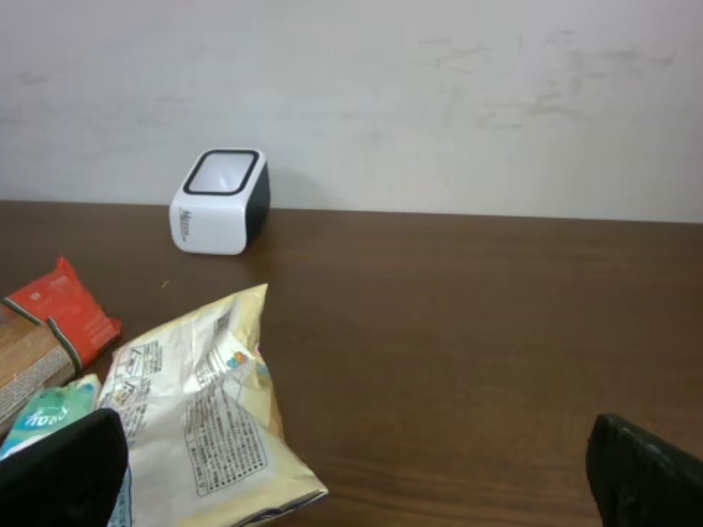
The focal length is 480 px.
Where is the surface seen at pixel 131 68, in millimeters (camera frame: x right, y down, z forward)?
(-280, -249, 602)

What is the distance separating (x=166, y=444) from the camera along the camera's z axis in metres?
0.244

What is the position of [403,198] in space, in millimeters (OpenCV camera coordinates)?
(69, -86, 624)

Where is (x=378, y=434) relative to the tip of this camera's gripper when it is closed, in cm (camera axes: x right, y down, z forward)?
(1.8, 7.8, 21.9)

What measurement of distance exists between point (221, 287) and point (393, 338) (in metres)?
0.189

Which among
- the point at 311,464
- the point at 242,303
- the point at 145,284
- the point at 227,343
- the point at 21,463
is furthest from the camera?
the point at 145,284

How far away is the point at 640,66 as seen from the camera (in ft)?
1.641

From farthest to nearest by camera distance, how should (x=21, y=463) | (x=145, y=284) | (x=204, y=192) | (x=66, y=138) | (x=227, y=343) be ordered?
(x=66, y=138), (x=204, y=192), (x=145, y=284), (x=227, y=343), (x=21, y=463)

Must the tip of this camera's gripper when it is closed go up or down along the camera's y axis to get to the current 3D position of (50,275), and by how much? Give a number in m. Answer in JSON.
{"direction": "up", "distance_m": 0.025}

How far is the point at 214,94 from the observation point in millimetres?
600

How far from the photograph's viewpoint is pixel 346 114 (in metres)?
0.583

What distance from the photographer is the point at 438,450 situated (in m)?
0.301

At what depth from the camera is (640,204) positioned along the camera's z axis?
573 millimetres

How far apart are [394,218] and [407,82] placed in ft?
0.548

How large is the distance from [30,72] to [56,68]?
0.139 ft

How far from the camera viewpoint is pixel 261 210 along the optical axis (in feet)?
1.910

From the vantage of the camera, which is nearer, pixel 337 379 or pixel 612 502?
pixel 612 502

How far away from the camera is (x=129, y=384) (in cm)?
32.8

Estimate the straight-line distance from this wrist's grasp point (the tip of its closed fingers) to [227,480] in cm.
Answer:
15.8

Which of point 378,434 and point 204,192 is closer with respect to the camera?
point 378,434

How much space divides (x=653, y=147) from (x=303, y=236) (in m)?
0.419

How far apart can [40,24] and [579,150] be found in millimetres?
682

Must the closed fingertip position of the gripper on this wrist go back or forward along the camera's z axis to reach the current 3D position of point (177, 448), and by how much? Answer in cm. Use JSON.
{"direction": "forward", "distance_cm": 14.6}

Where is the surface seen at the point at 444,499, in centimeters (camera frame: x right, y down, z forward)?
(5.4, 13.6, 27.1)

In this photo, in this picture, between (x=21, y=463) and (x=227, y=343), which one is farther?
(x=227, y=343)

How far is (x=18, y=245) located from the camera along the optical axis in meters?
0.587

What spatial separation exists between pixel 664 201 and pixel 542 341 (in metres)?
0.315
